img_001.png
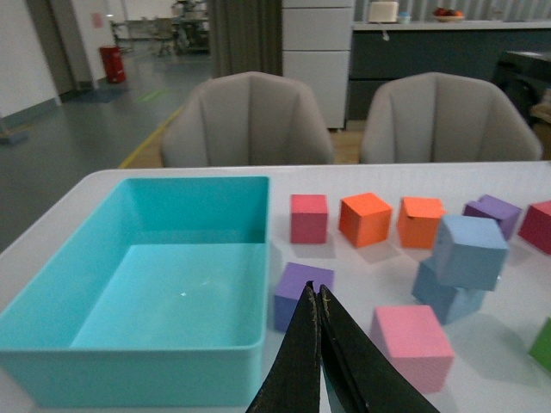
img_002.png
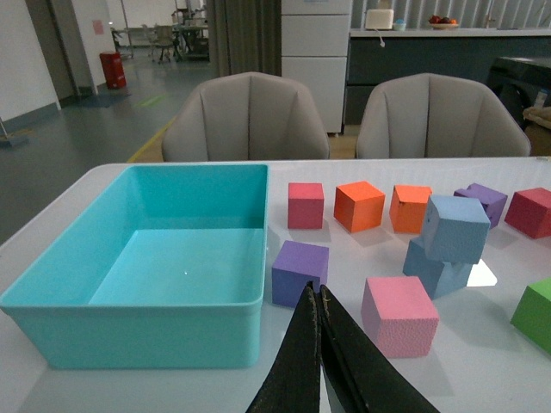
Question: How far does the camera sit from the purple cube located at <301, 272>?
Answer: 39.7 cm

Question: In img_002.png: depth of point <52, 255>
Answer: 37.0 cm

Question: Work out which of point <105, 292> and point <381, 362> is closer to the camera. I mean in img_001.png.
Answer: Point <381, 362>

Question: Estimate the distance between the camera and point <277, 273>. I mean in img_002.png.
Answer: 40.6 cm

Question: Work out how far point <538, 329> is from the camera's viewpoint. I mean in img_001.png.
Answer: 41.4 cm

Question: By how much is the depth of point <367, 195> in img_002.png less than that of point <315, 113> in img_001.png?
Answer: 38.7 cm

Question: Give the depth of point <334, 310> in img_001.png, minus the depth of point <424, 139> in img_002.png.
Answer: -98.0 cm

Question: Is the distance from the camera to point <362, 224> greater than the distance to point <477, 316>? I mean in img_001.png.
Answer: Yes

